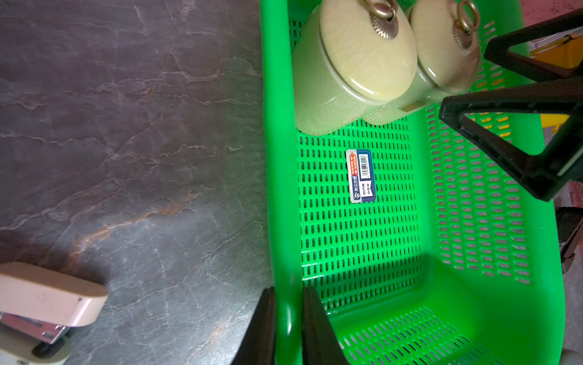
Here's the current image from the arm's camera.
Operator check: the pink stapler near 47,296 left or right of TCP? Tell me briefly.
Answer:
That's left.
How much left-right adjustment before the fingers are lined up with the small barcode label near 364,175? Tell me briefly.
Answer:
Around 83 millimeters to the right.
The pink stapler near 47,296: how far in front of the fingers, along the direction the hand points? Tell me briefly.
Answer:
13 millimeters more.
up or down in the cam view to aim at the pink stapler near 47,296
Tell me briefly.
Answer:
Camera frame says down.
